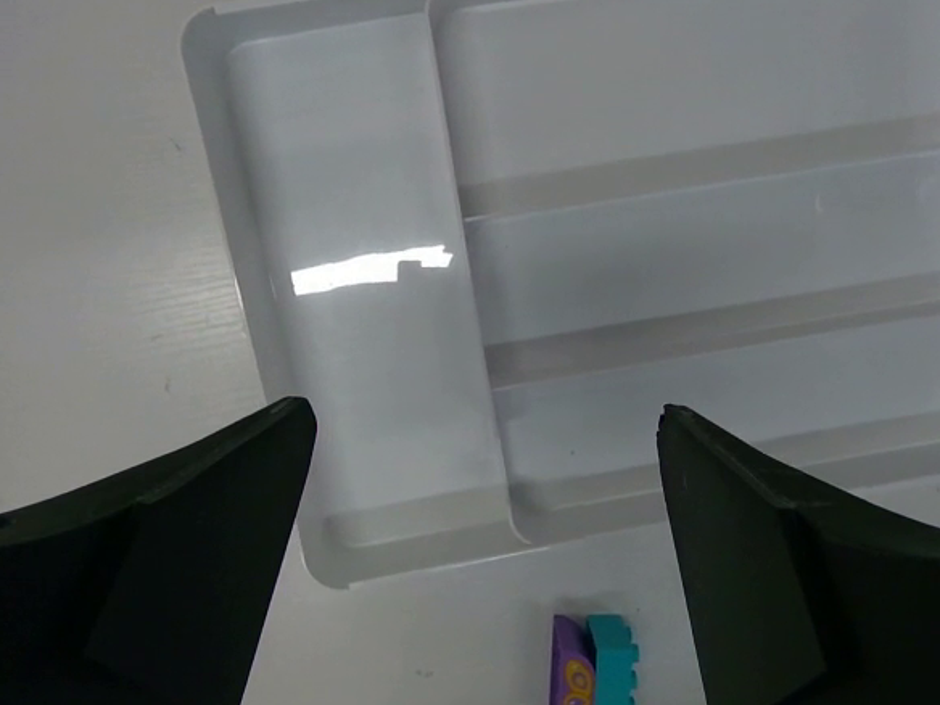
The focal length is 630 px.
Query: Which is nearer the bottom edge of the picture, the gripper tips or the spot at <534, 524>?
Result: the spot at <534, 524>
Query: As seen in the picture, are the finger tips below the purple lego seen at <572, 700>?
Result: no
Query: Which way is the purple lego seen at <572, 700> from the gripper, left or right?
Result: right
